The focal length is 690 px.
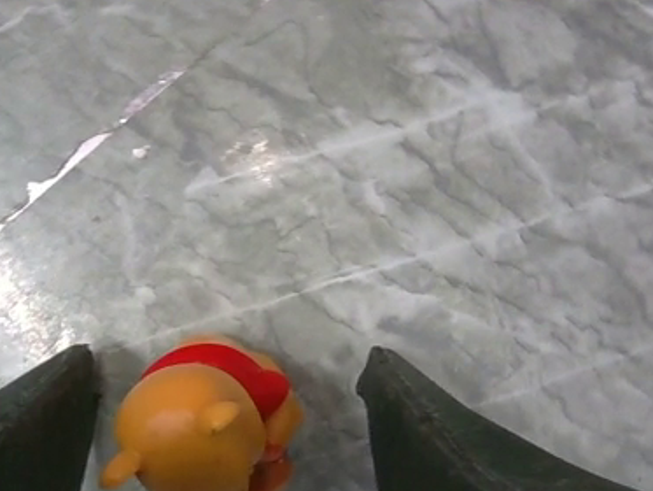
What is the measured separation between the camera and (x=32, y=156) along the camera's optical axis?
0.488 feet

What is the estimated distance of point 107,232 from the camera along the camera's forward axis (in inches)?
5.88

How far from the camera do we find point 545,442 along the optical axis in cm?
15.7

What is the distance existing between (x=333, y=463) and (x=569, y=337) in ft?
0.196

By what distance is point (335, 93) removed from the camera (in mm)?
156

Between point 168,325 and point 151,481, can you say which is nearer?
point 151,481

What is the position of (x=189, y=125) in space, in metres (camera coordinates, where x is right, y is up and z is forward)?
(-0.031, 0.027, 0.153)

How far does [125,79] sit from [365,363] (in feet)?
0.272

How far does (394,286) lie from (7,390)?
84mm

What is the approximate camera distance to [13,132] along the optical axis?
0.488 ft

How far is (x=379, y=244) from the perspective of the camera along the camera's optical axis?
0.510 feet

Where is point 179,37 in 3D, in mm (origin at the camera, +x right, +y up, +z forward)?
(-33, 46, 154)

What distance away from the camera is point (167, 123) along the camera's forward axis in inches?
5.99

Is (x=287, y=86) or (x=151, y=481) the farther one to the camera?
(x=287, y=86)

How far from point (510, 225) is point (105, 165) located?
0.299ft

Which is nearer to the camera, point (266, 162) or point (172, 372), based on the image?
point (172, 372)

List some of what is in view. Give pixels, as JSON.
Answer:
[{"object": "red shirt", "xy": [224, 360]}]

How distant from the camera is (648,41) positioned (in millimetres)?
164
